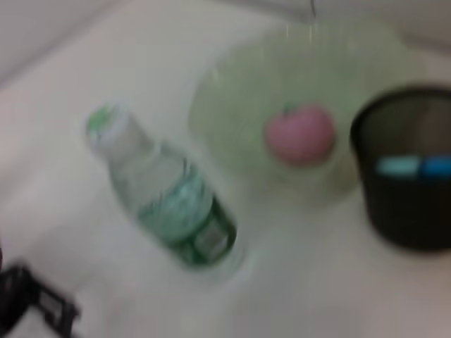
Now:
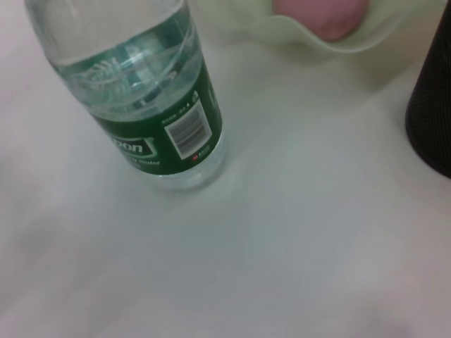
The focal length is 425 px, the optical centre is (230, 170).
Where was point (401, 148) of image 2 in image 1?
[366, 233]
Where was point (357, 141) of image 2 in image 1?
[335, 230]
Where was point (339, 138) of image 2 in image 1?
[322, 229]
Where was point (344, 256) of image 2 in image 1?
[331, 315]
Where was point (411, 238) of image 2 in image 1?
[377, 297]
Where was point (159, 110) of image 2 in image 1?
[190, 227]
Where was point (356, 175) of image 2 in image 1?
[336, 255]
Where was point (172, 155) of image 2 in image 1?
[203, 254]
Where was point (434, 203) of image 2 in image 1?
[391, 270]
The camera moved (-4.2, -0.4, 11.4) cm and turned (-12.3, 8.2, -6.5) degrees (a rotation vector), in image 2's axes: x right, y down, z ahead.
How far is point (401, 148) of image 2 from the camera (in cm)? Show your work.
Same point in image 1: (366, 233)
Lens distortion: small
Without the rotation = (366, 233) rotated by (12.3, -8.2, 6.5) degrees = (298, 152)
Disparity in x = 298 - 401 = -103 px
Pixels from centre = 298 - 230 = 68 px
Depth = (focal length * move right - pixels from centre * move ahead) / disparity = (425 * (-4.2) - 68 * 11.4) / (-103) = (-1785 - 775.2) / (-103) = -2560.2 / (-103) = 24.9 cm
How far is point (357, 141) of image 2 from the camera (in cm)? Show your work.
Same point in image 1: (335, 230)
Lens distortion: small
Without the rotation = (335, 230) rotated by (12.3, -8.2, 6.5) degrees = (269, 146)
Disparity in x = 269 - 357 = -88 px
Pixels from centre = 269 - 230 = 39 px
Depth = (focal length * move right - pixels from centre * move ahead) / disparity = (425 * (-4.2) - 39 * 11.4) / (-88) = (-1785 - 444.6) / (-88) = -2229.6 / (-88) = 25.3 cm
